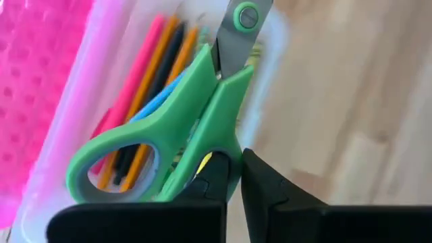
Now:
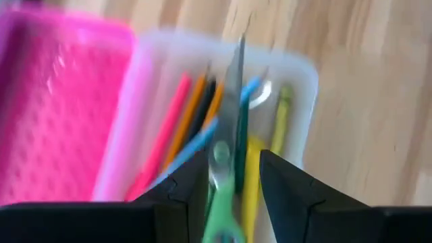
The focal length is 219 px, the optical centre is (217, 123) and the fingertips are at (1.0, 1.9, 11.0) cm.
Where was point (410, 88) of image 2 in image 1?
[356, 59]
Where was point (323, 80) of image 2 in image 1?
[290, 38]
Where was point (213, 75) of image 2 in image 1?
[182, 23]
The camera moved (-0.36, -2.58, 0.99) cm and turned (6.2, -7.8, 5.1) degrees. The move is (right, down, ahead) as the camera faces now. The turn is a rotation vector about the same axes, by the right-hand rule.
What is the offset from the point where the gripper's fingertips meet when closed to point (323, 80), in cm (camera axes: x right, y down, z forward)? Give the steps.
In image 1: (290, 38)
Lens distortion: small
Corrected for the turn = (290, 38) rotated by (-6.2, 7.8, -5.1) degrees = (314, 53)
Parallax in y = 53 - 80 = -27 px
Pixels from centre = 53 - 123 = -70 px
Depth = (focal length * move down - pixels from centre * move ahead) / parallax = (219 * (-2.58) - (-70) * 0.99) / (-27) = (-565.02 - (-69.3)) / (-27) = -495.72 / (-27) = 18.4 cm
Right of the camera = (x - centre x) * depth / focal length = (323 - 217) * 18.4 / 219 = 8.9 cm
Down from the camera = (y - centre y) * depth / focal length = (80 - 123) * 18.4 / 219 = -3.6 cm
Offset = (right, down, depth) - fingertips = (8.9, -3.6, 18.4) - (1.0, 1.9, 11.0) = (7.9, -5.5, 7.4) cm
Would closing now pinch that exact spot? no
